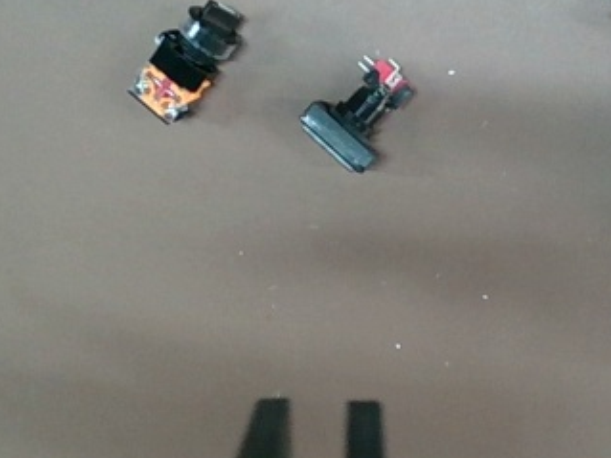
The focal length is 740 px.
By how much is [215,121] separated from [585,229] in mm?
243

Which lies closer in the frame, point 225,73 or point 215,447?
point 225,73

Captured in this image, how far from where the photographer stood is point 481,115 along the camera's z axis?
0.443 meters

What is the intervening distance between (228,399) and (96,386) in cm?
10.0

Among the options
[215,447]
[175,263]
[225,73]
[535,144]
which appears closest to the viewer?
[535,144]

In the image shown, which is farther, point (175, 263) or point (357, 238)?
point (175, 263)

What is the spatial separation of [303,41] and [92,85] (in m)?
0.144

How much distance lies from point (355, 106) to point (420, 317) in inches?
5.83

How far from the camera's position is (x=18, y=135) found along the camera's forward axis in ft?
1.685

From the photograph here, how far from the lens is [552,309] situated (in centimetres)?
46.8

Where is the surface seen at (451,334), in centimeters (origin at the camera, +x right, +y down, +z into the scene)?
(9.6, 6.9, 48.8)

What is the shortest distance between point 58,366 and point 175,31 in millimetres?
266

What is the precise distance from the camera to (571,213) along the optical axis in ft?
1.471

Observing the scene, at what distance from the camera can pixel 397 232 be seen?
476 mm

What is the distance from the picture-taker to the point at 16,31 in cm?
49.2

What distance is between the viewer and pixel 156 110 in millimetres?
461

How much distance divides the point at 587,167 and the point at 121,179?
0.302m

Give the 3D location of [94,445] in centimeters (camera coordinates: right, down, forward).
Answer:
(-15.6, 16.1, 57.5)

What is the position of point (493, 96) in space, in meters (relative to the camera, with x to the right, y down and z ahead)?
(0.114, -0.080, 0.438)

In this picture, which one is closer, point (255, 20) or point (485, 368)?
point (255, 20)

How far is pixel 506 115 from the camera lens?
1.443 ft

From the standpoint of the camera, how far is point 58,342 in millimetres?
555

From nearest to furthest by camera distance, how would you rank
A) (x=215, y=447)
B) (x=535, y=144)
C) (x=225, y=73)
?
(x=535, y=144), (x=225, y=73), (x=215, y=447)
